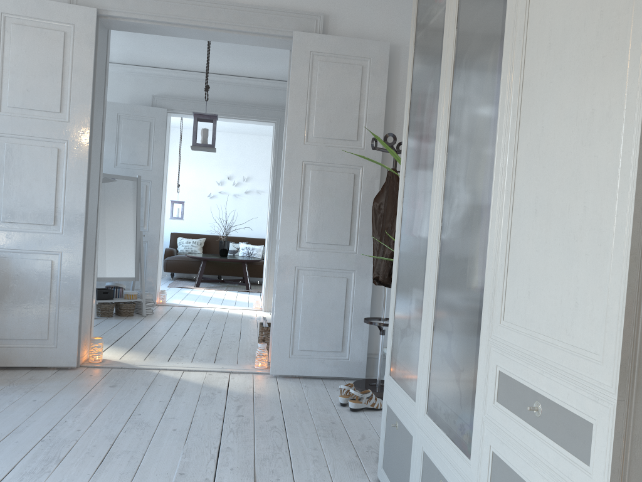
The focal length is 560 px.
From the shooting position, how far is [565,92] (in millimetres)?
1097

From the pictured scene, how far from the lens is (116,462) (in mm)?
2312

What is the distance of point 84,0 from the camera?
360 cm

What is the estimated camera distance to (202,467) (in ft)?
7.58

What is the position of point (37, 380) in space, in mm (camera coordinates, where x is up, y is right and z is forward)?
(-782, -1716, 3362)

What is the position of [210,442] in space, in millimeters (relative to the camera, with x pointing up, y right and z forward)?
(-890, -514, 2595)

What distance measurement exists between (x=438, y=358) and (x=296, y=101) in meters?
1.96

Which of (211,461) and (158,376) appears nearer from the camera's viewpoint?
(211,461)

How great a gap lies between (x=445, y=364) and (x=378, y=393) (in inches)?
19.3

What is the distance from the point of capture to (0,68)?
344 centimetres

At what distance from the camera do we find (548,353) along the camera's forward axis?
1.09 metres

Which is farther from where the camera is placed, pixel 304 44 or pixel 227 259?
pixel 227 259

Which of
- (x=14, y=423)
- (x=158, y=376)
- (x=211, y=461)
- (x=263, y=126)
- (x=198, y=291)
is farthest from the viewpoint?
(x=263, y=126)

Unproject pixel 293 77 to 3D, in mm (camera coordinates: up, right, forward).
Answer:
(1167, -188, 3738)

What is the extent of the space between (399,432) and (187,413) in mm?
1365

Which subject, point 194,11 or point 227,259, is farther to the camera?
point 227,259

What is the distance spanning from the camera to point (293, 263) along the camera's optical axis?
12.4 feet

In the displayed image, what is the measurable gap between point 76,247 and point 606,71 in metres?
3.38

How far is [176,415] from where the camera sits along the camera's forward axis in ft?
9.61

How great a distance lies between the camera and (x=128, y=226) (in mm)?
5921

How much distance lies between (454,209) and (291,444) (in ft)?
6.38

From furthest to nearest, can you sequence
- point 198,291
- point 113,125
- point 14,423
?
point 198,291 → point 113,125 → point 14,423

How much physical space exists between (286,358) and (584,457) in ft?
9.70
